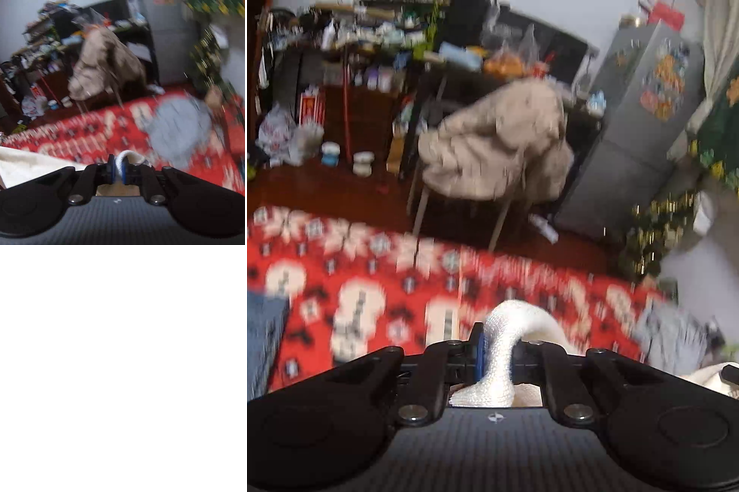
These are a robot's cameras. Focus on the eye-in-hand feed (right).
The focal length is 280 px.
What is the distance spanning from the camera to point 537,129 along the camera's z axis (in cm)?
82.6

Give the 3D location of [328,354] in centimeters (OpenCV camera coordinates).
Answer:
(-20.4, 12.9, 28.4)

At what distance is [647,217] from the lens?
137.5 cm

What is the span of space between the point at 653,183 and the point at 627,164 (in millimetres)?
226

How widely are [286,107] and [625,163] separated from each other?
7.758 ft

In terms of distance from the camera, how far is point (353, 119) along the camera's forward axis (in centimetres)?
138.9

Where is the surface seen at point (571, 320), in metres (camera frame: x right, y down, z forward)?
(0.139, 0.131, 0.471)

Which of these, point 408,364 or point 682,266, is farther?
point 682,266

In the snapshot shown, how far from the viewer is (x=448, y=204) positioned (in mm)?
1545

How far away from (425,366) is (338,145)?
5.912 ft

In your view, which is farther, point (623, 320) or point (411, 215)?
point (411, 215)

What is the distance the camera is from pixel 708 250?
3.632 feet

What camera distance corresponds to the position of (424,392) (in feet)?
0.214

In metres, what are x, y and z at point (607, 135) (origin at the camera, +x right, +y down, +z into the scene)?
(0.595, -0.587, 1.315)

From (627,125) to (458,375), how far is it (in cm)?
153.2

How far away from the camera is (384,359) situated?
8.1 cm

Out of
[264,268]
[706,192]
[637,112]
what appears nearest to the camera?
[264,268]

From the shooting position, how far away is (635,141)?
4.298 feet

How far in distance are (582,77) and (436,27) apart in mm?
999

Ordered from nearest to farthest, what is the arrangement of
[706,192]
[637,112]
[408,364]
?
[408,364], [706,192], [637,112]

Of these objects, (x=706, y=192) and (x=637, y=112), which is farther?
(x=637, y=112)

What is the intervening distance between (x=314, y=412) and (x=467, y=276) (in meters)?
0.421

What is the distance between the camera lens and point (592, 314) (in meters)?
0.498
